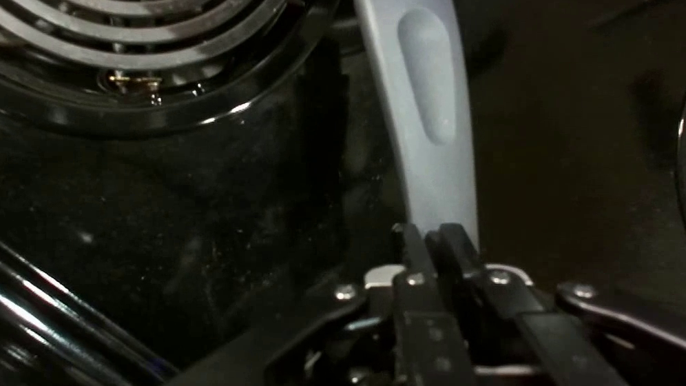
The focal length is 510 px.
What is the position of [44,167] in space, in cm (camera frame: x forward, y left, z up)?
(23.9, 14.1, 1.2)

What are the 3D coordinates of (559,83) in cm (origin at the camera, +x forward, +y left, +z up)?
(31.0, -13.1, 6.7)

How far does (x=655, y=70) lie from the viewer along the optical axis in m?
0.327

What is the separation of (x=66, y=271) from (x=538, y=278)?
264 mm

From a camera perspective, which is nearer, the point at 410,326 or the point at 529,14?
the point at 410,326

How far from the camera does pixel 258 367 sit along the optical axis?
9.3cm

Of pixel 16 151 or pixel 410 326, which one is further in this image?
pixel 16 151

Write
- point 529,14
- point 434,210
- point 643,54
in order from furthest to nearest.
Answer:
1. point 643,54
2. point 529,14
3. point 434,210

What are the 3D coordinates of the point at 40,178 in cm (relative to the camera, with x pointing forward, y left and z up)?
(23.9, 14.3, 0.7)

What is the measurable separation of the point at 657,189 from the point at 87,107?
0.340 m

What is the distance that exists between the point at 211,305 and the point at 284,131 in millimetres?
98

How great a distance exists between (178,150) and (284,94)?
62mm

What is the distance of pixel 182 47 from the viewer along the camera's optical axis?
245mm

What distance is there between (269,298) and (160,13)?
5.89 inches

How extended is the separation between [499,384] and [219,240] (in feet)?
0.636

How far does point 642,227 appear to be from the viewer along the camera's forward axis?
12.95 inches

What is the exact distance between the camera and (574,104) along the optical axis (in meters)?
0.313

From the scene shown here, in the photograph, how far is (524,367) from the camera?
0.315 feet

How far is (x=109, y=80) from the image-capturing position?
242 millimetres

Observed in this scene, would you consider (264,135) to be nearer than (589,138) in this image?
Yes

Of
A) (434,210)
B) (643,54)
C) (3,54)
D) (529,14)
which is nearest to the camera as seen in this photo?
(434,210)

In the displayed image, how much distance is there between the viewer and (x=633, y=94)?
32.4cm

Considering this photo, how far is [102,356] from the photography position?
0.782 ft
